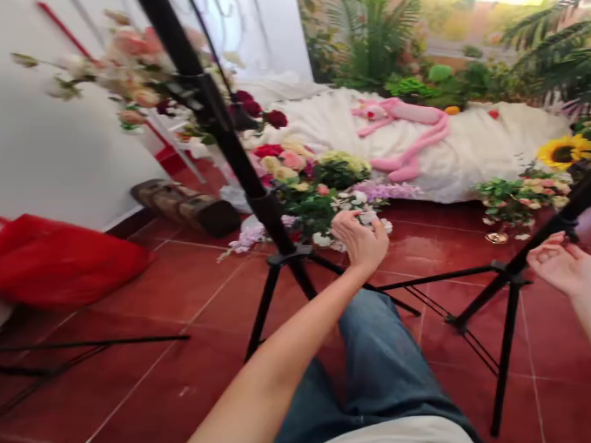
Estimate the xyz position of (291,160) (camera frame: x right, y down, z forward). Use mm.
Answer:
(-10, -377, 1413)

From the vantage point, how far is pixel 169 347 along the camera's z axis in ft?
4.42

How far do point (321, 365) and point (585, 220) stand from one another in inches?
100.61

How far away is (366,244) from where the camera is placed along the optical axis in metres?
0.45

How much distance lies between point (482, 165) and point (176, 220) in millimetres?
1691

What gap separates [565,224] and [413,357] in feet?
1.40

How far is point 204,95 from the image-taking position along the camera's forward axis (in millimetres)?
355

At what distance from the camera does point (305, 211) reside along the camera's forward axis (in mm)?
1297

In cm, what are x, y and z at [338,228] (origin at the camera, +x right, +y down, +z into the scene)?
(6.9, 1.5, 47.7)

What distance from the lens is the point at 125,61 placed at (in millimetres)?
1035

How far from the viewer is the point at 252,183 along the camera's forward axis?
489 millimetres

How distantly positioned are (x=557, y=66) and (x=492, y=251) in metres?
1.21

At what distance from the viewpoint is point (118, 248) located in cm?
159.3

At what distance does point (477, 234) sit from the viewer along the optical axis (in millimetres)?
1460

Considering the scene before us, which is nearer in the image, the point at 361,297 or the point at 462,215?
the point at 361,297

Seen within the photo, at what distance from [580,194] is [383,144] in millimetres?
1317

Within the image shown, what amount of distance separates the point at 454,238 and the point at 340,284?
1438mm

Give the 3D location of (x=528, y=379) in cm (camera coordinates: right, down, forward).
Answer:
(82.3, 80.0, 80.1)

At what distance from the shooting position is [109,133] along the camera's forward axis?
1580mm
